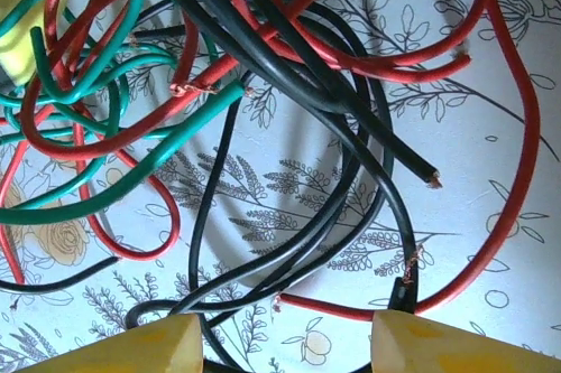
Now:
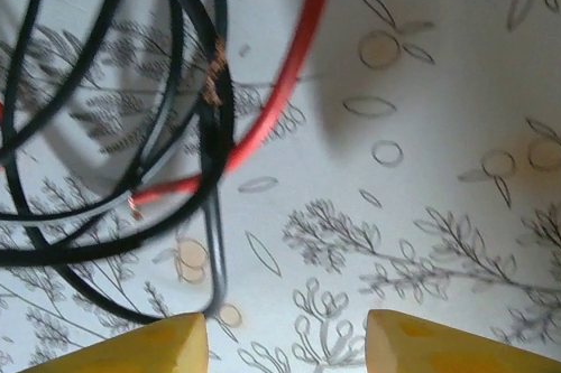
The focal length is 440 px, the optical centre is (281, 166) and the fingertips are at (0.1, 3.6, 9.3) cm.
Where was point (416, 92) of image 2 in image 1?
[527, 260]
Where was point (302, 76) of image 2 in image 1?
[438, 232]
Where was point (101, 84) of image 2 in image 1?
[263, 202]
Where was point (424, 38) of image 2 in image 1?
[539, 225]
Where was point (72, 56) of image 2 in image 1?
[241, 176]
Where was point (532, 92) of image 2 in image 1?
out of view
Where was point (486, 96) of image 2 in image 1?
out of view
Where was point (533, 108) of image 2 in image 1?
out of view
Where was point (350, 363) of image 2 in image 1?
out of view
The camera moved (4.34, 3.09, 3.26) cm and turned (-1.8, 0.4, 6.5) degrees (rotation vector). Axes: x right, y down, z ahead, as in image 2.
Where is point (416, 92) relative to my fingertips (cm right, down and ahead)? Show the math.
In image 1: (527, 260)
Lens distortion: small
Without the rotation = (527, 260) rotated by (1.8, -0.4, -6.5) degrees = (530, 217)
Parallax in y = 217 - 92 = 125 px
Pixels from centre = 217 - 166 = 51 px
Depth = (focal length * move down - pixels from centre * move ahead) / parallax = (440 * 3.09 - 51 * 3.26) / 125 = (1359.6 - 166.26) / 125 = 1193.34 / 125 = 9.5 cm
Right of the camera = (x - centre x) * depth / focal length = (416 - 281) * 9.5 / 440 = 2.9 cm
Down from the camera = (y - centre y) * depth / focal length = (92 - 166) * 9.5 / 440 = -1.6 cm
Offset = (right, down, depth) - fingertips = (2.9, -1.6, 9.5) - (0.1, 3.6, 9.3) = (2.8, -5.2, 0.2) cm
Between the fingers? no
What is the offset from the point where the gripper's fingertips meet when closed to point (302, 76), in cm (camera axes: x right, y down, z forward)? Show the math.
In image 1: (438, 232)
Lens distortion: small
Without the rotation = (438, 232) rotated by (1.8, -0.4, -6.5) degrees = (440, 200)
Parallax in x = 440 - 302 = 138 px
Pixels from centre = 440 - 281 = 159 px
Depth = (focal length * move right - pixels from centre * move ahead) / parallax = (440 * 4.34 - 159 * 3.26) / 138 = (1909.6 - 518.34) / 138 = 1391.26 / 138 = 10.1 cm
Right of the camera = (x - centre x) * depth / focal length = (302 - 281) * 10.1 / 440 = 0.5 cm
Down from the camera = (y - centre y) * depth / focal length = (76 - 166) * 10.1 / 440 = -2.1 cm
Offset = (right, down, depth) - fingertips = (0.5, -2.1, 10.1) - (0.1, 3.6, 9.3) = (0.4, -5.7, 0.8) cm
Between the fingers? no
